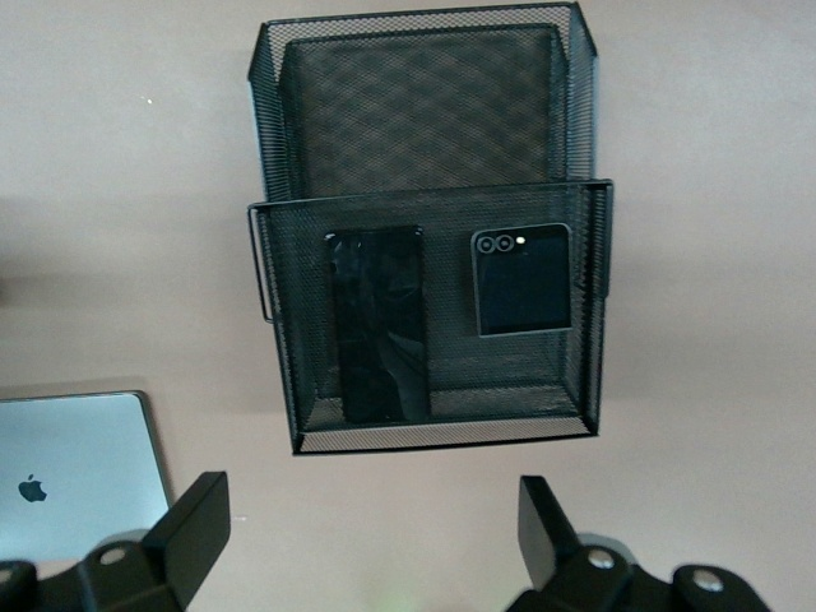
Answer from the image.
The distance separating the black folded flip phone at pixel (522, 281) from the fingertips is 24 cm.
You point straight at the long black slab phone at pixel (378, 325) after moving 1 cm to the left and 2 cm up.
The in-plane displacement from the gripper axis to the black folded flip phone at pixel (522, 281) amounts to 9 cm to the right and 6 cm up.
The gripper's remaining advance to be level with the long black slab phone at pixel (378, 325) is 22 cm.
